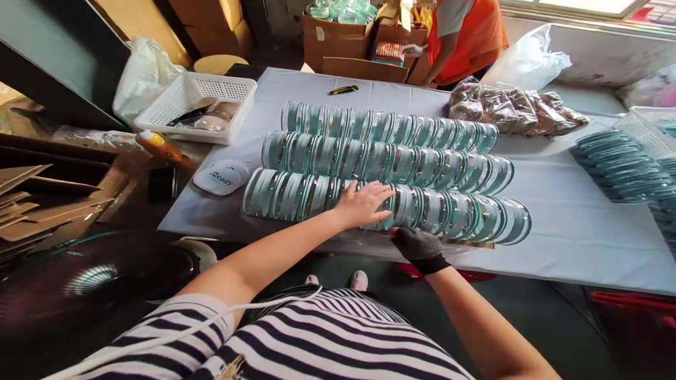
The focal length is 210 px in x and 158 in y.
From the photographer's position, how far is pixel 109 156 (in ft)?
2.32

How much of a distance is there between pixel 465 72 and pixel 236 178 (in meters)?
1.56

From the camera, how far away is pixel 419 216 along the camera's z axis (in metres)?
0.47

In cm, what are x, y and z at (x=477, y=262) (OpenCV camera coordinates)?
(48.5, 33.4, 71.1)

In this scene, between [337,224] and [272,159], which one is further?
[272,159]

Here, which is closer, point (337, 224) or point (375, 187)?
point (337, 224)

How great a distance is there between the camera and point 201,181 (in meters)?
0.72

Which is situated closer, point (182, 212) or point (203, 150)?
point (182, 212)

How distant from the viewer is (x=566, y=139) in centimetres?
101.0

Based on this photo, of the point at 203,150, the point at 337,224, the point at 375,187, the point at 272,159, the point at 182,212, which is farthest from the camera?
the point at 203,150

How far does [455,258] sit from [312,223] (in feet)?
1.87

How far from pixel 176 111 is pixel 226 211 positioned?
0.59 metres

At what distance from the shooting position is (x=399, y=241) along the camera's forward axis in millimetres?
434

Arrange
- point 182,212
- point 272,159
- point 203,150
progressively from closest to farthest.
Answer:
point 272,159
point 182,212
point 203,150

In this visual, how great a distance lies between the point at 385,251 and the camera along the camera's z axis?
0.56 m

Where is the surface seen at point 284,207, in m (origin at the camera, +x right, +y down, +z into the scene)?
(-0.120, 0.053, 0.463)

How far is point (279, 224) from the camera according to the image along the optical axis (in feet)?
1.79

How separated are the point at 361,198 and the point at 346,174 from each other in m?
0.14

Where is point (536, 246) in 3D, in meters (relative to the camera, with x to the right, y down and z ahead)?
(0.780, 0.294, 0.802)

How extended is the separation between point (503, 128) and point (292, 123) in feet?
3.09

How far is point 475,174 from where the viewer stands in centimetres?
54.7

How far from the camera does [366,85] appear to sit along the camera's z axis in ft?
3.57

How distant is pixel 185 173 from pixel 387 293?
1.66 metres
